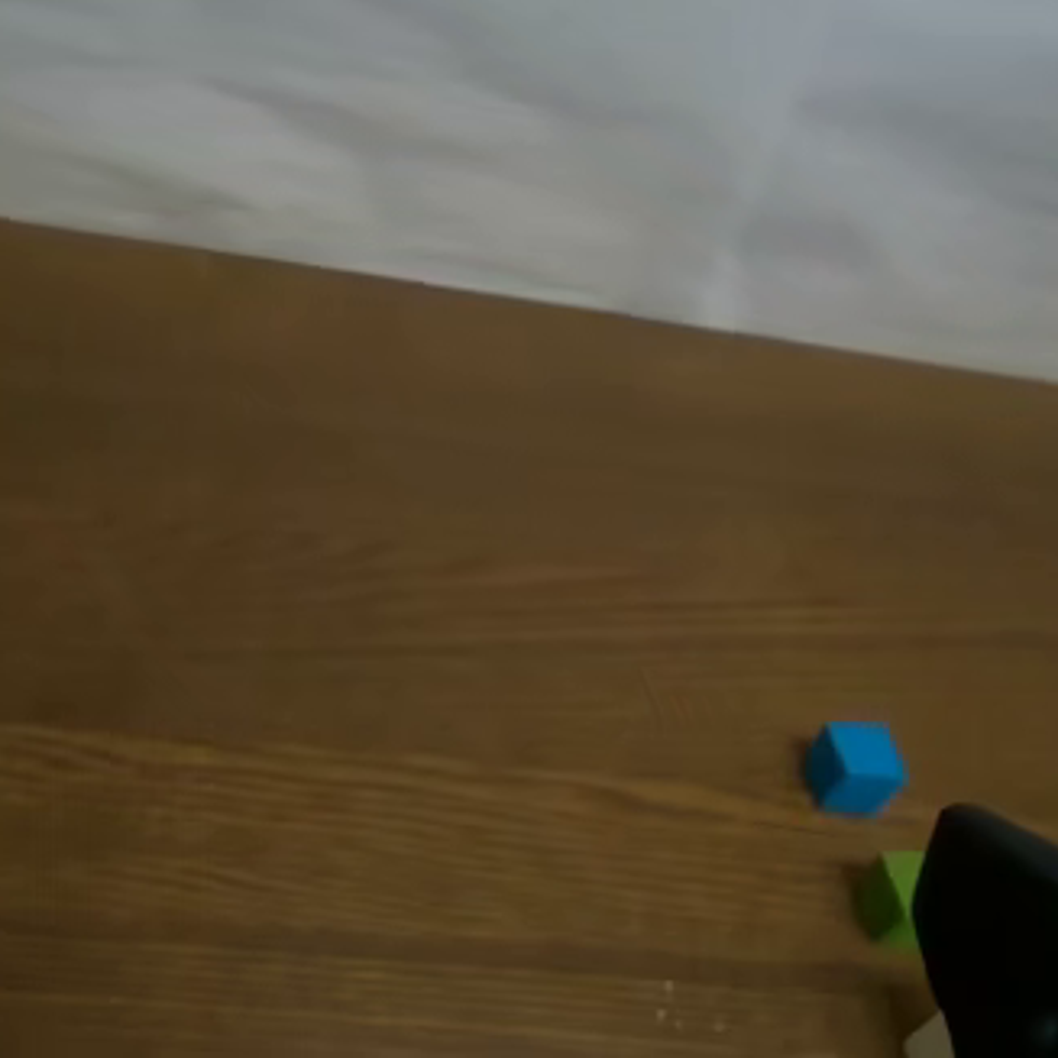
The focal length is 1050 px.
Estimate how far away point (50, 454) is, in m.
0.512
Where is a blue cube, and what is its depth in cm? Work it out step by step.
Location: (852, 761)
Edge pixels: (854, 723), (854, 813)
Span in pixels = 813 - 723 = 90 px
Physical span ≈ 3.7 cm
Distance from the camera = focal length × physical span / span in pixels = 1050 × 3.7 / 90 = 43.2 cm
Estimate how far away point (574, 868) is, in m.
0.392
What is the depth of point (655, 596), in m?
0.514
